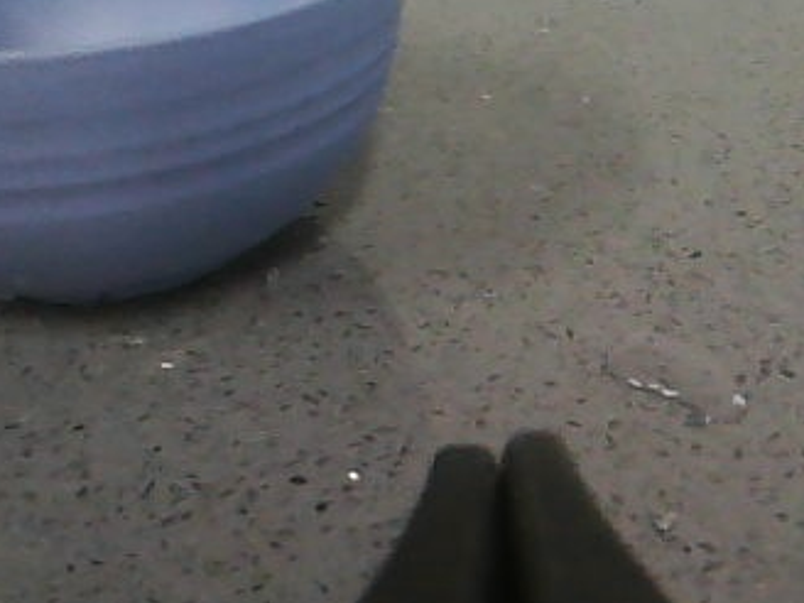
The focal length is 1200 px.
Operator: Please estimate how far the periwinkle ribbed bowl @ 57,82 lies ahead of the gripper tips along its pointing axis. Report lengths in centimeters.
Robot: The axial distance from the jaws to the periwinkle ribbed bowl @ 57,82 is 10.0 cm.
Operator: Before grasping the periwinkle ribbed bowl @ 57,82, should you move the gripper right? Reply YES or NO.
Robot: NO
